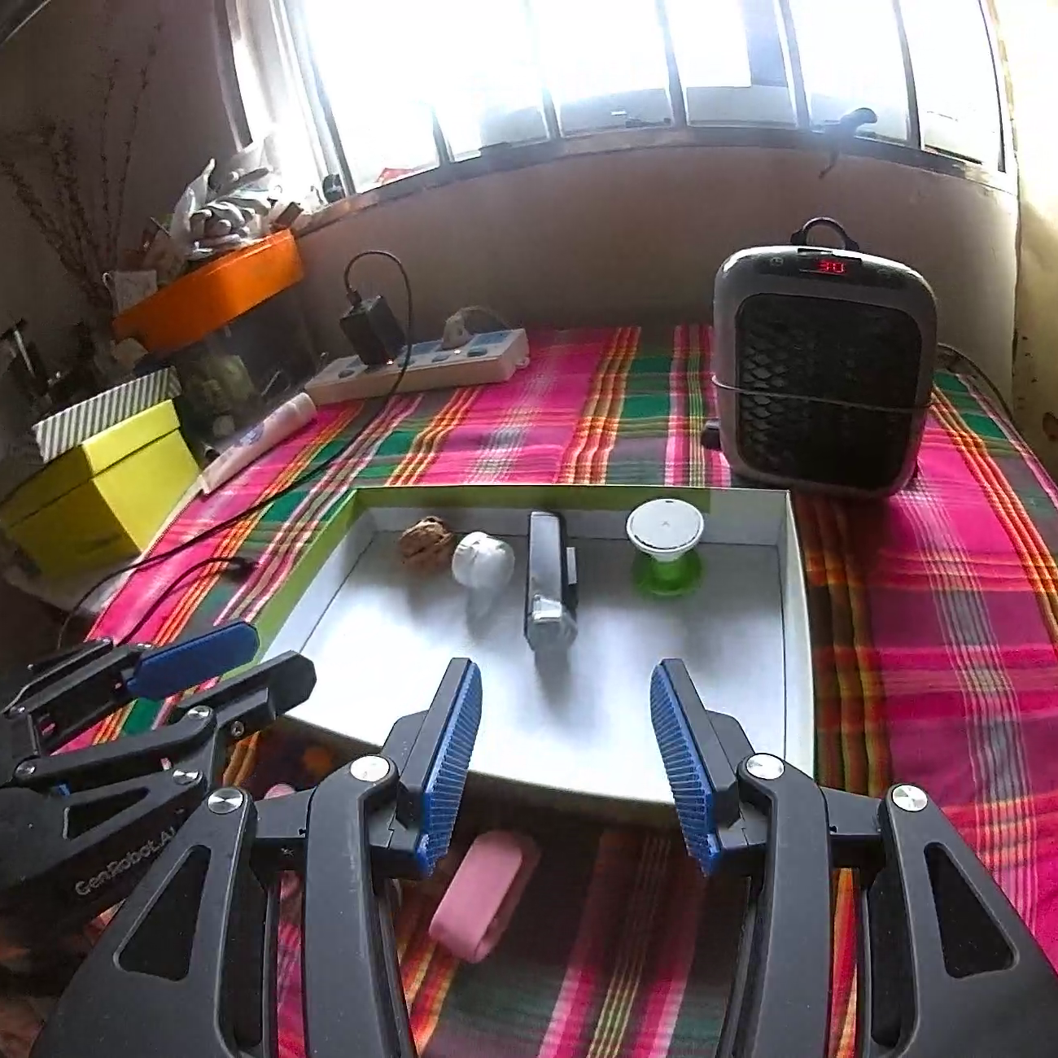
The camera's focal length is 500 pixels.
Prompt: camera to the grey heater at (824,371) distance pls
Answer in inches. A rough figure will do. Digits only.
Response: 8

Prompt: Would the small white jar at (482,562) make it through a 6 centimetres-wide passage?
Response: Yes

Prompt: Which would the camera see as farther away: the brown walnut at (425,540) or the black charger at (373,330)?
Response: black charger

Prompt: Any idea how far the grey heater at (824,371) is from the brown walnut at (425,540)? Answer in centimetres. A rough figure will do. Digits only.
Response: 22

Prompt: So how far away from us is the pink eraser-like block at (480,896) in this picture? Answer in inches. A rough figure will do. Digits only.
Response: 5

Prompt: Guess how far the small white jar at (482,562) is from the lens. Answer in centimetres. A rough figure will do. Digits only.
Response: 23

